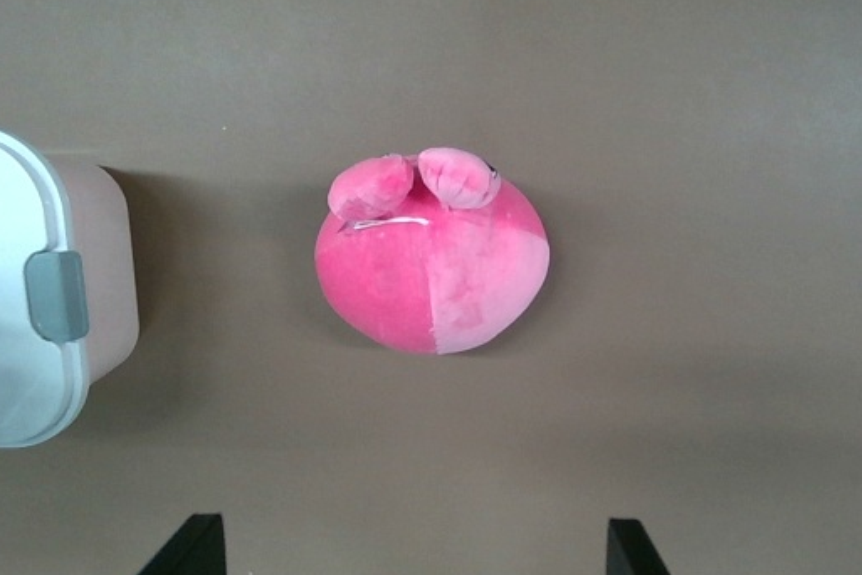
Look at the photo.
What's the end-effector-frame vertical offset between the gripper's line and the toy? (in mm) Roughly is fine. 63 up
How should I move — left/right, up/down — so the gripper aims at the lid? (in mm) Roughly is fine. 309 left and 35 up
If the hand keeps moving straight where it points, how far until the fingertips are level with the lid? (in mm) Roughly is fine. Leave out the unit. 295
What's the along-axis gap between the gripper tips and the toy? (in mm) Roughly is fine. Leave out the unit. 305
